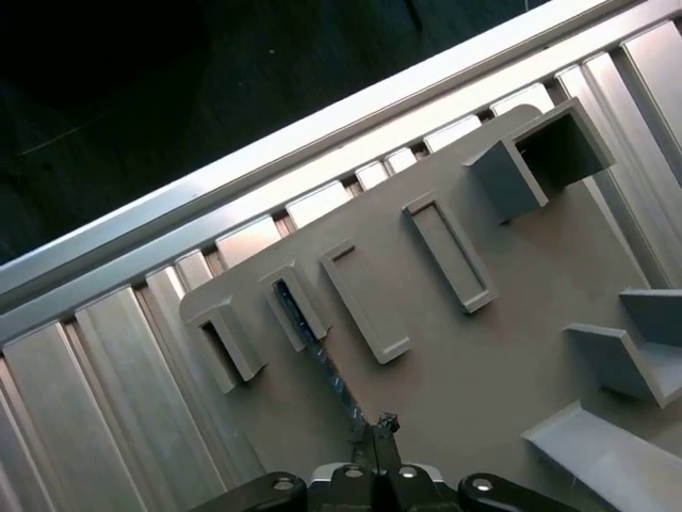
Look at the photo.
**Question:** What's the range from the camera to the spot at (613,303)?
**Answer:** Roughly 0.208 m

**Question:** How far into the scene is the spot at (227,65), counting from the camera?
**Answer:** Roughly 1.038 m

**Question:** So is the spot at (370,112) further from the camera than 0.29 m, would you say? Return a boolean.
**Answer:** False

